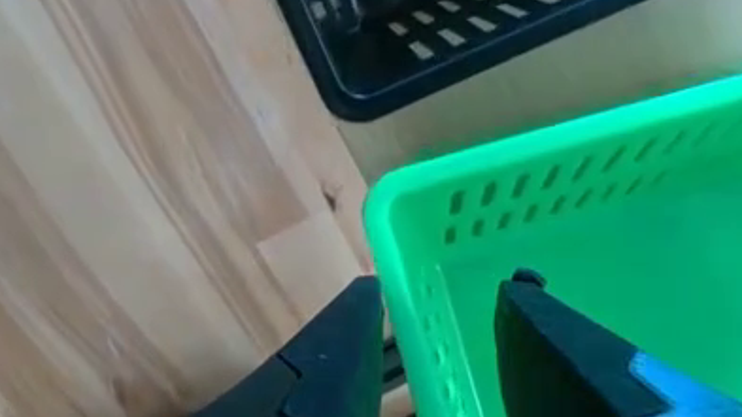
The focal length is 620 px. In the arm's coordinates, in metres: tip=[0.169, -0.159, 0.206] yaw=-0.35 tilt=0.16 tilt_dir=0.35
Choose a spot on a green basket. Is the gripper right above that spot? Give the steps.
Green basket: pixel (716, 270)
Spot straight below the gripper: (355, 124)
Gap right in the picture ≈ 0.086 m
Gap up in the picture ≈ -0.016 m
Picture right, in the arm's axes = (cos(yaw), sin(yaw)) = (cos(-0.35), sin(-0.35)) = (0.939, -0.343)
Picture up, in the arm's axes = (-sin(yaw), cos(yaw)) = (0.343, 0.939)
Move = gap right × picture right + gap up × picture up = 0.086 × (0.939, -0.343) + (-0.016) × (0.343, 0.939) = (0.075, -0.045) m
Goal = tip + move = (0.169, -0.159) + (0.075, -0.045) = (0.244, -0.204) m
Distance to move = √(0.075² + (-0.045)²) = 0.087 m
Lined up (within 0.02 m)? 0.087 ≥ 0.02, so no
